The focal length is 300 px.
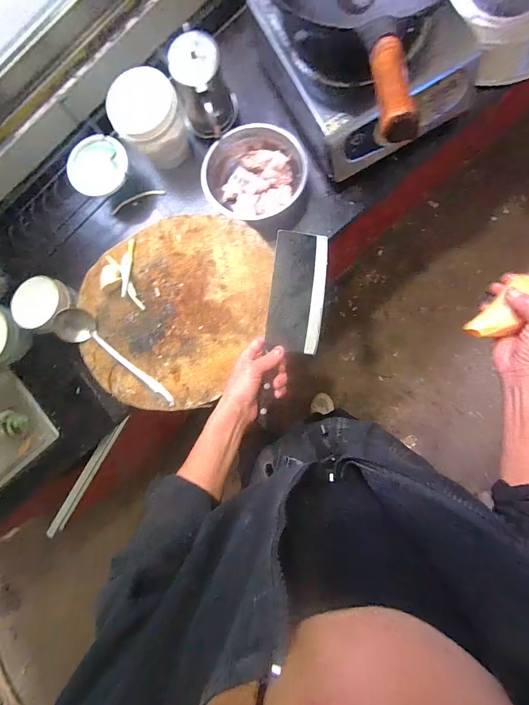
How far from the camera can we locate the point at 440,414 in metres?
1.251

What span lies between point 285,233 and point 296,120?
1.123 ft

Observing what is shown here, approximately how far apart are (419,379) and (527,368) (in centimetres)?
101.5

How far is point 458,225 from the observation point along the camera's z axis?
1223 millimetres

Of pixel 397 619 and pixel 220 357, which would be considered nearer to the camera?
pixel 397 619

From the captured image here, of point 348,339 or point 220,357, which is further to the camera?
point 348,339

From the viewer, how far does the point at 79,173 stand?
615 millimetres

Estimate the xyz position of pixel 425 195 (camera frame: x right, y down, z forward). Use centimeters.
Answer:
(65.4, -64.0, 123.5)

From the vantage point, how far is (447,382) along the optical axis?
125.4 centimetres

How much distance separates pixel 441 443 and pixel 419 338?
44.1cm

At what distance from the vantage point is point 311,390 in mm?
1394

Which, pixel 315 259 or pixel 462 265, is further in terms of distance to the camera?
pixel 462 265

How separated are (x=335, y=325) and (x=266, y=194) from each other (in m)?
0.850

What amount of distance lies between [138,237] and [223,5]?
50.0 centimetres

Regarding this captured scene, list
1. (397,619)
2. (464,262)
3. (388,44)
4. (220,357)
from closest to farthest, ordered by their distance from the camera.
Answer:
1. (397,619)
2. (388,44)
3. (220,357)
4. (464,262)

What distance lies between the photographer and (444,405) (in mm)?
1247

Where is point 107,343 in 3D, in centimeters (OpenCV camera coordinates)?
(-30.7, -1.8, 59.2)

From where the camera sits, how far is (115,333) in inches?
23.56

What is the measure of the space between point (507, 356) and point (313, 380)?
101.2 centimetres

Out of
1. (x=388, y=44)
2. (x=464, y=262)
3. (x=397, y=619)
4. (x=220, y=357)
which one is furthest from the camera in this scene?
(x=464, y=262)

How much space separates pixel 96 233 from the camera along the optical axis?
675mm

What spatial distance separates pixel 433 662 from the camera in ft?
0.546

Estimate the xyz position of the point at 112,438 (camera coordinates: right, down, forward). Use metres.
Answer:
(-0.375, 0.212, 0.748)
